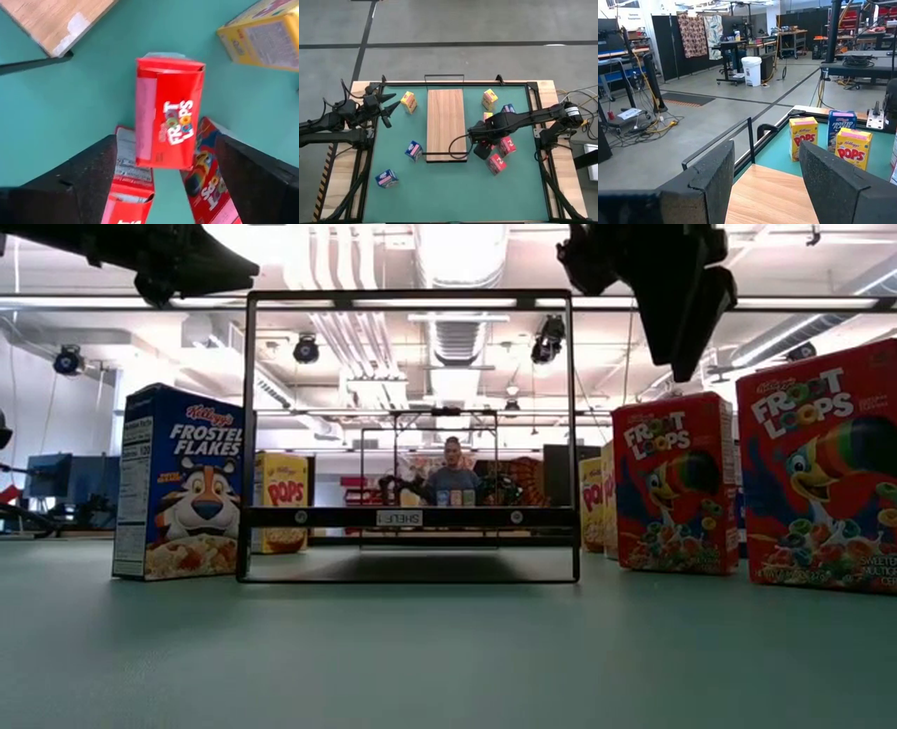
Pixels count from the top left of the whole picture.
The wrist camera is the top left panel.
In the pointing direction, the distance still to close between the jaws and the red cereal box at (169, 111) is 29 millimetres.
